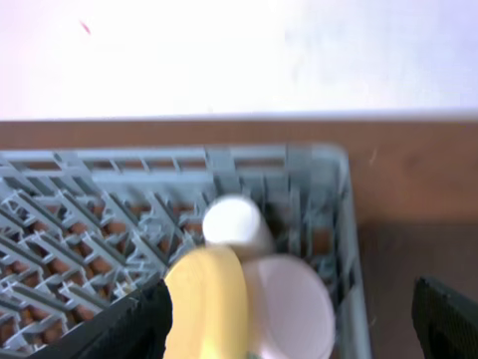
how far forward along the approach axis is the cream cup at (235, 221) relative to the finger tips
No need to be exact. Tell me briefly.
Roughly 193 mm.

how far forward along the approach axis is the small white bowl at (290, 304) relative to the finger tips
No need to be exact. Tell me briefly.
Roughly 134 mm.

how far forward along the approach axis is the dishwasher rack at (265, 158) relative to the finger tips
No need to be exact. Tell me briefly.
Roughly 285 mm.

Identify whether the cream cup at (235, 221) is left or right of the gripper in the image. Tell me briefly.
The cream cup at (235, 221)? left.

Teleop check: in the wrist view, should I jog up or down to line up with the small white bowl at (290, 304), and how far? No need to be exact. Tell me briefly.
149 mm down in the tool frame.

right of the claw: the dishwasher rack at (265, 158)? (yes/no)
No.

